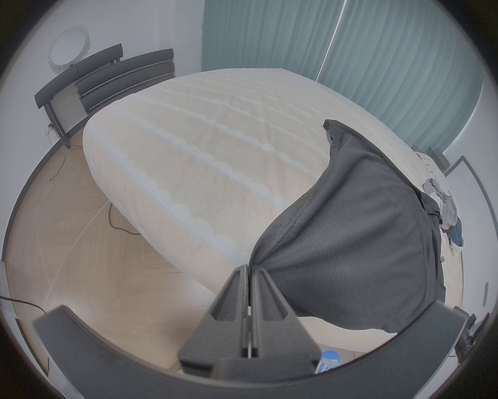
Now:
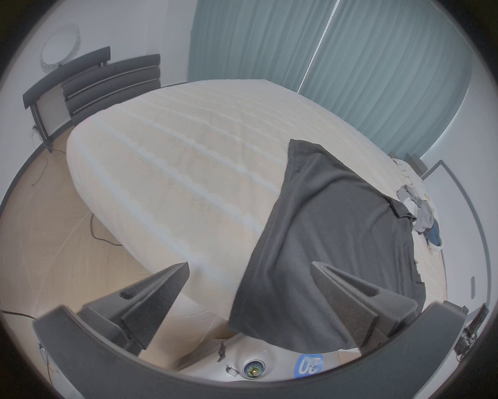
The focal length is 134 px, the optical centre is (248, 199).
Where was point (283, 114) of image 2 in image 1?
[305, 99]
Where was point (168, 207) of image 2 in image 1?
[189, 185]
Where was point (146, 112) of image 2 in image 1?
[163, 97]
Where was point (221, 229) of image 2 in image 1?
[248, 209]
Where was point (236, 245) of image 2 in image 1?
[265, 228]
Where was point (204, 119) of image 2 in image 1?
[224, 102]
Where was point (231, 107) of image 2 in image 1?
[251, 91]
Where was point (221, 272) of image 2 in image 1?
[248, 259]
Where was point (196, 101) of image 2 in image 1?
[215, 87]
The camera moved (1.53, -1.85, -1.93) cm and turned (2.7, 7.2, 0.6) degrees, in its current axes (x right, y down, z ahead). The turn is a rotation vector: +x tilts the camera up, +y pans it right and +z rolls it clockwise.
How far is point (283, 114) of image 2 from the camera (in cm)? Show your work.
Same point in image 1: (305, 99)
Lens distortion: too large to triangulate
Depth by eye ≈ 44.7 cm
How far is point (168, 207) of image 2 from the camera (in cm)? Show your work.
Same point in image 1: (189, 185)
Lens distortion: too large to triangulate
Depth by eye ≈ 15.6 cm
